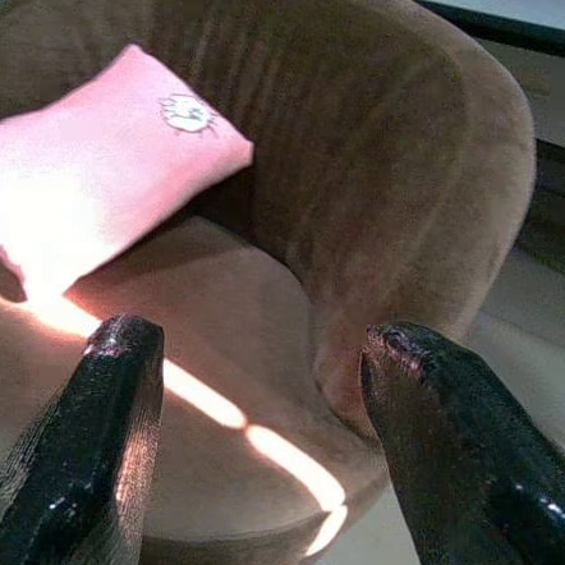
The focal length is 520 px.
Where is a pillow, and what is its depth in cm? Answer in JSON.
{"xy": [63, 183], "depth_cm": 62.5}
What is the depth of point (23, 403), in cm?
54.5
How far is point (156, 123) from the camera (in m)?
0.695
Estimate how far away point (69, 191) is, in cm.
62.5
